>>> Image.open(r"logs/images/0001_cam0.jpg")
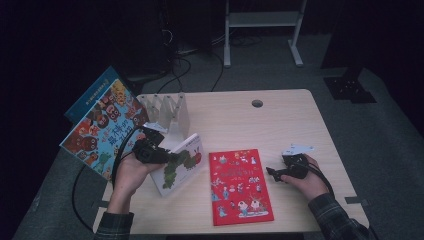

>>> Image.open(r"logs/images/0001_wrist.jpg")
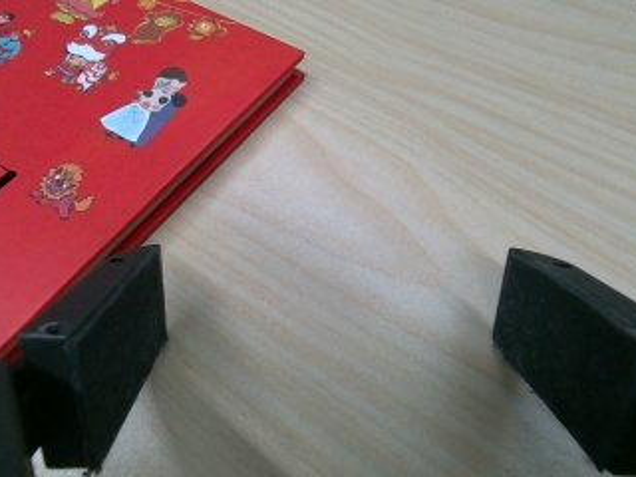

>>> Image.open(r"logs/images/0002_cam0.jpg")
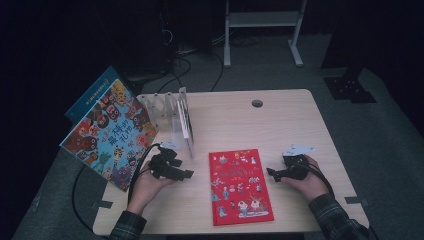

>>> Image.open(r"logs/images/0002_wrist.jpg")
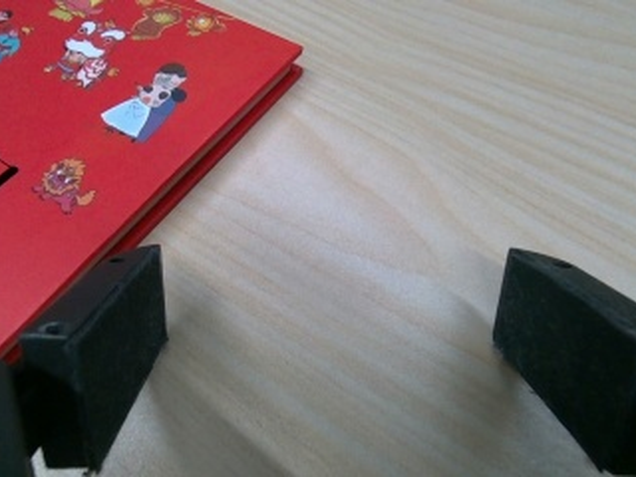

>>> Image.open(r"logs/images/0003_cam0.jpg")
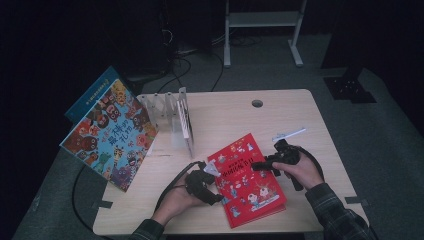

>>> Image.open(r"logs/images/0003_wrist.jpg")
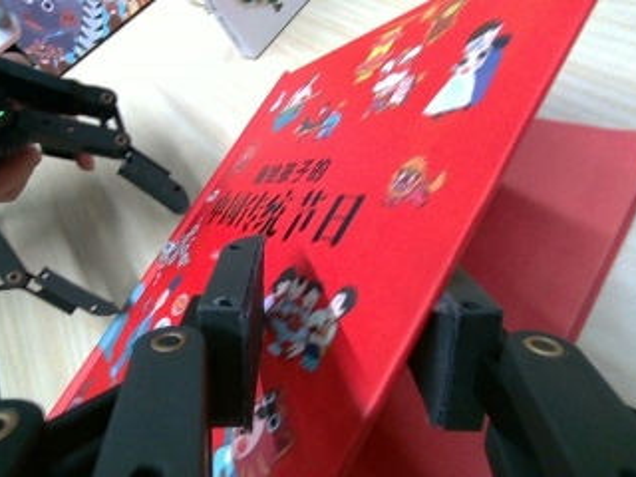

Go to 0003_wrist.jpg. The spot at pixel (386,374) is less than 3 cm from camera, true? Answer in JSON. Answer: {"result": false}
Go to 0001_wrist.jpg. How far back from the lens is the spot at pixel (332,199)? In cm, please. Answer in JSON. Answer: {"result_cm": 12.1}
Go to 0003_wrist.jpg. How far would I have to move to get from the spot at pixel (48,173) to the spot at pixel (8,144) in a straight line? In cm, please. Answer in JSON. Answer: {"result_cm": 14.8}
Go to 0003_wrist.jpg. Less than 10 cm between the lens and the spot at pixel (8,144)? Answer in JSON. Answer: {"result": false}
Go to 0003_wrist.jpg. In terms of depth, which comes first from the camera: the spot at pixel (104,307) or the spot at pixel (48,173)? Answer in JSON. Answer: {"result": "spot at pixel (104,307)"}
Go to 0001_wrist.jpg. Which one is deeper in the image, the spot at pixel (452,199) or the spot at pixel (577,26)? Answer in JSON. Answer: {"result": "spot at pixel (577,26)"}
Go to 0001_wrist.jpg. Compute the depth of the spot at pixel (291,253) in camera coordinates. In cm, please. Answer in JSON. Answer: {"result_cm": 11.2}
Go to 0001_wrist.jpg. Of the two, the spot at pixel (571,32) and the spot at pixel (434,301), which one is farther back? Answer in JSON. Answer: {"result": "spot at pixel (571,32)"}
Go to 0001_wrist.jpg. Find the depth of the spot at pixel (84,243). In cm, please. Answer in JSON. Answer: {"result_cm": 9.7}
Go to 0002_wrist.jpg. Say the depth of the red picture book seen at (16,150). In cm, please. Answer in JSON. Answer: {"result_cm": 10.9}
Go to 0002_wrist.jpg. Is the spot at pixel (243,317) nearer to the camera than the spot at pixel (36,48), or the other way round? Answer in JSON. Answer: {"result": "spot at pixel (243,317)"}
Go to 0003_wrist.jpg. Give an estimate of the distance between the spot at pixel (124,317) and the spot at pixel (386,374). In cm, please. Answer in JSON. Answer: {"result_cm": 17.5}
